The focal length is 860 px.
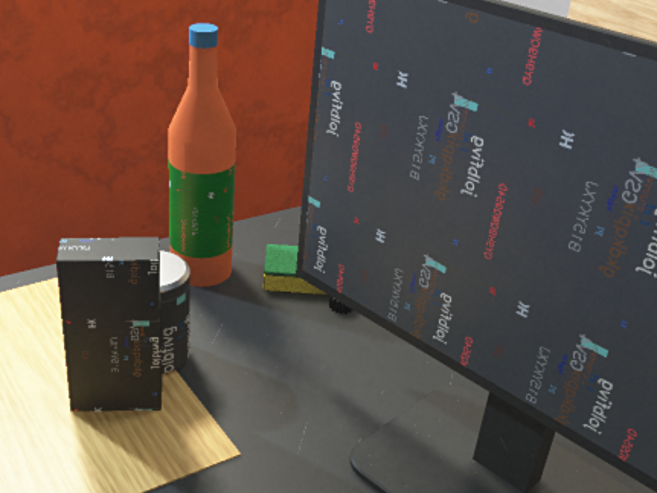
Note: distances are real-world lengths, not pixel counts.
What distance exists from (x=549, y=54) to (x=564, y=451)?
1.294 ft

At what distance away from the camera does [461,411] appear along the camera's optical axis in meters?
0.86

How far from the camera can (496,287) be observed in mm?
710

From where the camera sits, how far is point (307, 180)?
821 millimetres

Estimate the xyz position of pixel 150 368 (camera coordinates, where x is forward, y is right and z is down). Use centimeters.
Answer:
(80.0, -16.8, 11.5)

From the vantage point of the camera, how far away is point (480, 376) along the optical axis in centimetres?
75.4

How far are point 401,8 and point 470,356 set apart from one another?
11.58 inches

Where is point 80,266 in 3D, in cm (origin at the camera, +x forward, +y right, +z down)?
(73.0, -21.5, 1.7)

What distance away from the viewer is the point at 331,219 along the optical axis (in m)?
0.81

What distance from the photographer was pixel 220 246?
1.00 meters

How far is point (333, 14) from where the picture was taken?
730mm

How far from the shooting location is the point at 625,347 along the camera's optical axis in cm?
64.8
